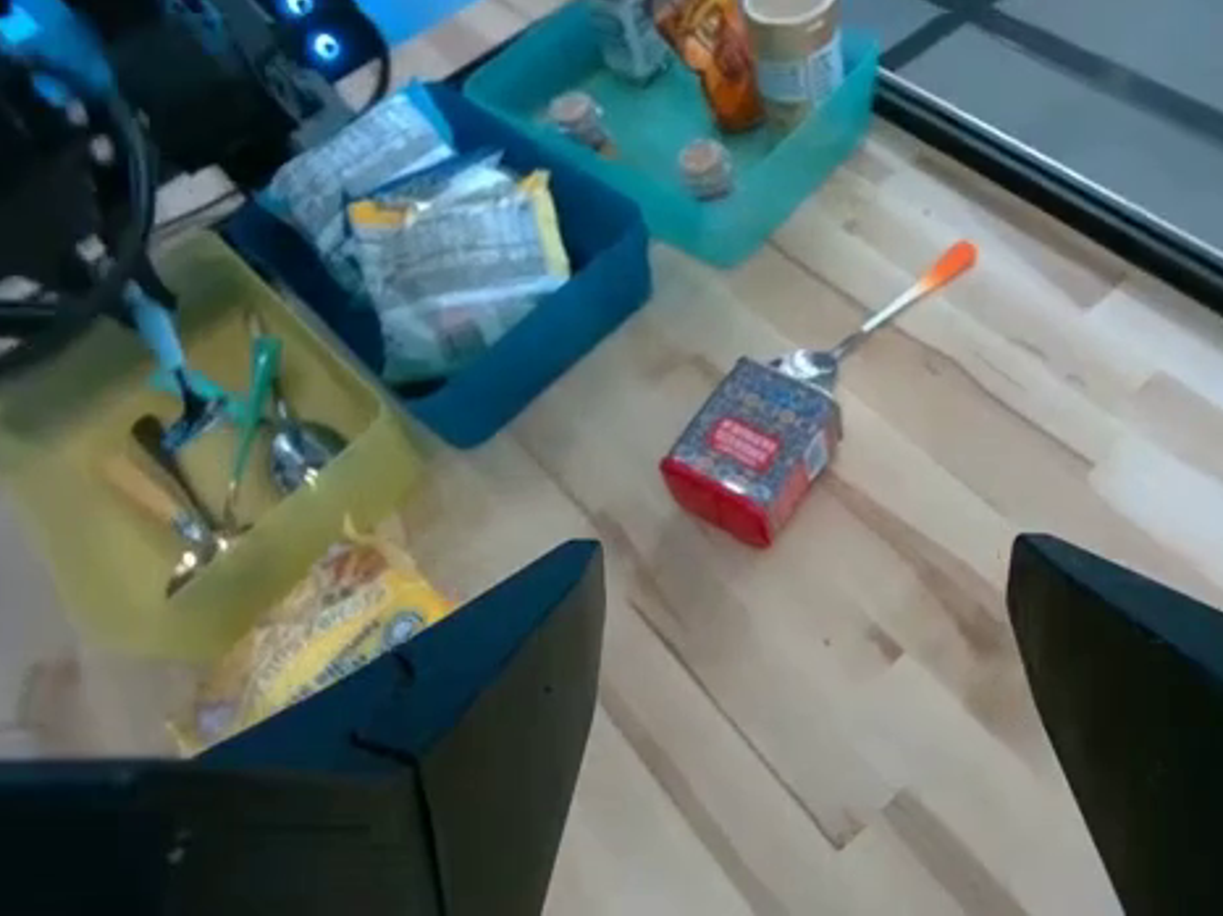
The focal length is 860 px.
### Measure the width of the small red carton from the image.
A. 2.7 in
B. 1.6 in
A

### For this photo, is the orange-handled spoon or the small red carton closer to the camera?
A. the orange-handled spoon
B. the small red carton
B

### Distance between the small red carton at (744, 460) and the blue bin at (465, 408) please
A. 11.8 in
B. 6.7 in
B

